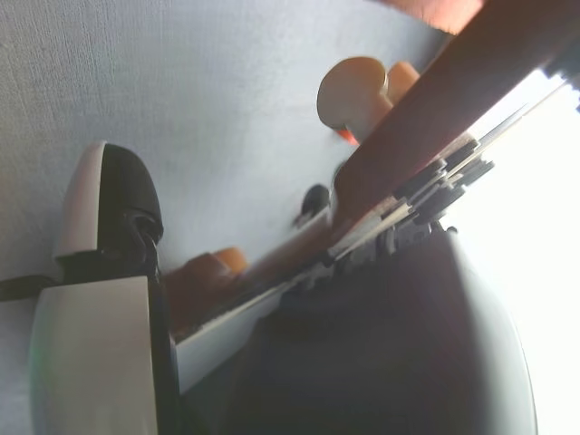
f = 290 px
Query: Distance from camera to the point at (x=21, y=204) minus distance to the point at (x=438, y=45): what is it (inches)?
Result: -6.4
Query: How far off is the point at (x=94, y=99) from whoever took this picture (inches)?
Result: 4.4
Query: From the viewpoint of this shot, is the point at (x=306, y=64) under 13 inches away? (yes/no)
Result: yes
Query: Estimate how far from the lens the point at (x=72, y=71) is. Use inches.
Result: 4.0
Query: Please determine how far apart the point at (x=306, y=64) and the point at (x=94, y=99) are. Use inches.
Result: 4.6
